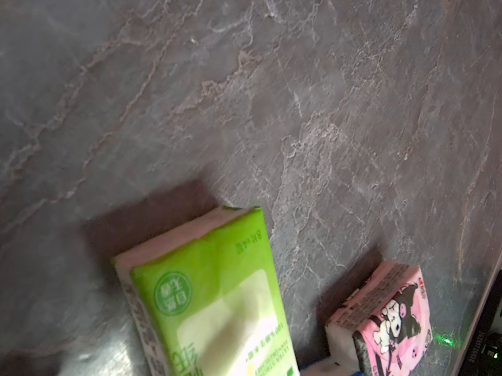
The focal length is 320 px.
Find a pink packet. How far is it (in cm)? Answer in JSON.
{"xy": [379, 332], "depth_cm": 17.0}
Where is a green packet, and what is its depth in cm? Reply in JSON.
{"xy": [201, 284], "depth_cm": 10.2}
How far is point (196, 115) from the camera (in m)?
0.129
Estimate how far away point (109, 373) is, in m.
0.113
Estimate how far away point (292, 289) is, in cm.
16.9
